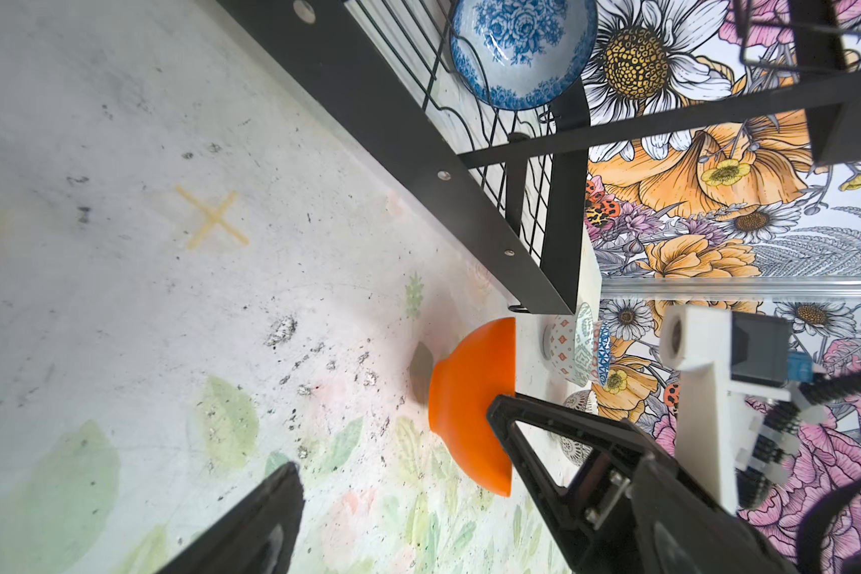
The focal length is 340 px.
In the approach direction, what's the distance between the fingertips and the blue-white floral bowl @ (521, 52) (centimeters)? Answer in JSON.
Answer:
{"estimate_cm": 32.1}
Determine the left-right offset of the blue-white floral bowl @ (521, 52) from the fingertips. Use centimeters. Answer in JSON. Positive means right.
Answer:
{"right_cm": 4.8}
